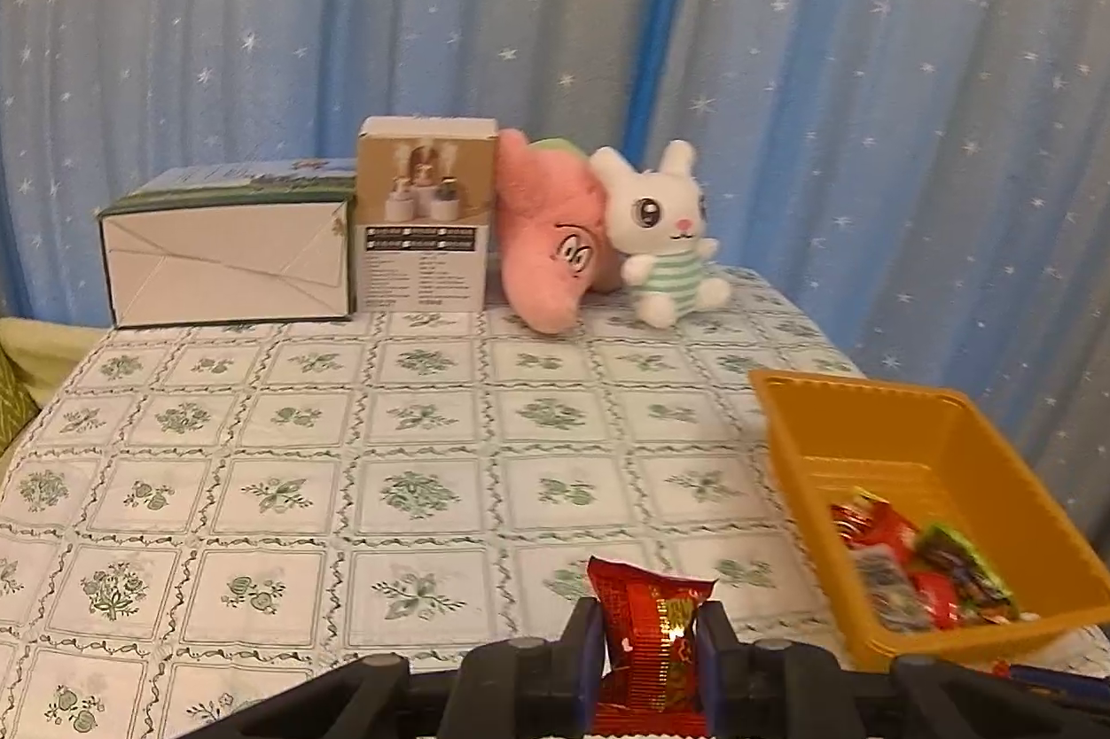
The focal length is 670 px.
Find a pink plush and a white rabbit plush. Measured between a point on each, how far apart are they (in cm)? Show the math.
Pink plush: at (549, 191), depth ≈ 61.8 cm
White rabbit plush: at (658, 207), depth ≈ 61.7 cm
Gap across the image ≈ 11.0 cm
Depth gap = 61.8 − 61.7 = 0.1 cm
Distance = √(gap across the image² + depth gap²) = √(11.0² + 0.1²) = 11.0 cm
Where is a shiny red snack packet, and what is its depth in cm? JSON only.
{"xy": [648, 691], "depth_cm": 13.5}
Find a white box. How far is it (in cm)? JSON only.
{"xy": [421, 171], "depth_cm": 54.7}
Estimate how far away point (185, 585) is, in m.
0.316
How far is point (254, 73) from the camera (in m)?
0.690
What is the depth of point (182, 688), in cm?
26.5
